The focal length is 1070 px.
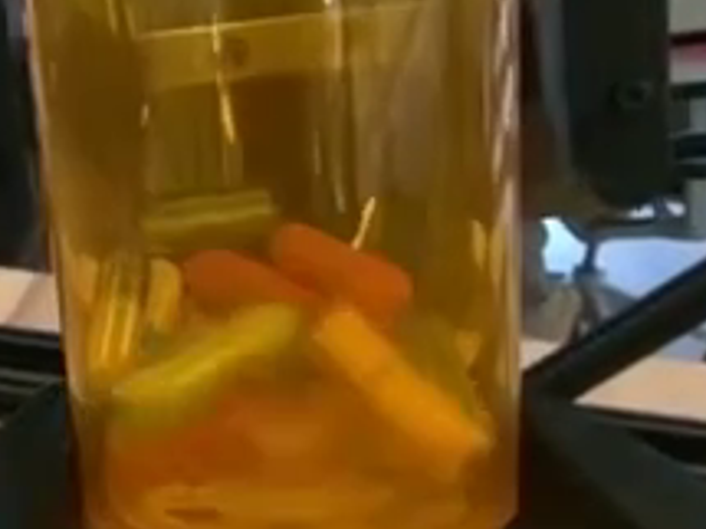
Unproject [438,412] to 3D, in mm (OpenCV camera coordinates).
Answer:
(6, 12, 87)

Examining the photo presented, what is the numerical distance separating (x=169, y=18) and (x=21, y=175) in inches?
4.01

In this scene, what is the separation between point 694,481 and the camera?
0.086m

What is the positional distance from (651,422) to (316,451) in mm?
589

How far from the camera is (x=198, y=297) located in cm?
8.3

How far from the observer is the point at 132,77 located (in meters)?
0.079

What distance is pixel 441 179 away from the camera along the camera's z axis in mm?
85

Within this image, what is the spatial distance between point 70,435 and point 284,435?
0.020 m

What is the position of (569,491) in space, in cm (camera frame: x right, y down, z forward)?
(1.6, 1.7, 8.5)

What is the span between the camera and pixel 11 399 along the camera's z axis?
563 millimetres

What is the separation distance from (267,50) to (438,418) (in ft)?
0.104

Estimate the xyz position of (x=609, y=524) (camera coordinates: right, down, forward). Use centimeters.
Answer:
(1.7, 1.8, 7.9)

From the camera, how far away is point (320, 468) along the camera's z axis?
0.276ft

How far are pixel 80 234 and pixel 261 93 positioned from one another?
0.77 inches

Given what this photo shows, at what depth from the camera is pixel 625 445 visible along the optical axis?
0.092 m

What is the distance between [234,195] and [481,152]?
0.020m

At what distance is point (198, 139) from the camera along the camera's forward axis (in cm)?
8.1

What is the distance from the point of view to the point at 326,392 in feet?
0.275
